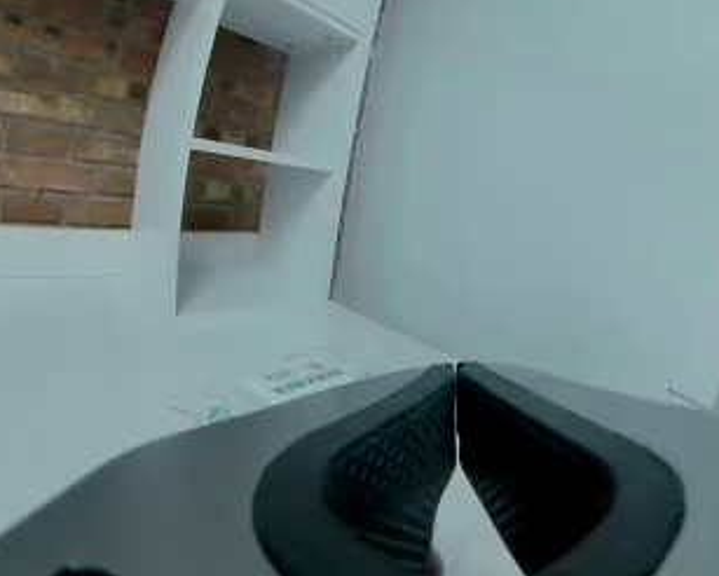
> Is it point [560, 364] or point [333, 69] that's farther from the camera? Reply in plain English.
In this photo, of point [560, 364] and point [333, 69], the more distant one is point [560, 364].
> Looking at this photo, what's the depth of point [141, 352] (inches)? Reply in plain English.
Point [141, 352] lies at roughly 17 inches from the camera.
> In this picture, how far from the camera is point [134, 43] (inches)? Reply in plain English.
The camera is separated from point [134, 43] by 21 inches.
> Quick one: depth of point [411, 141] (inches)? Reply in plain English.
The distance from the camera to point [411, 141] is 35 inches.
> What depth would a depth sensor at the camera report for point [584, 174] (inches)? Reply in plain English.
The scene depth at point [584, 174] is 24 inches.
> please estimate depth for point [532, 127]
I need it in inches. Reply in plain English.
The picture puts point [532, 127] at a depth of 26 inches.
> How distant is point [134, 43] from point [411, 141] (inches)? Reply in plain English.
The vector from point [411, 141] to point [134, 43] has a length of 27 inches.
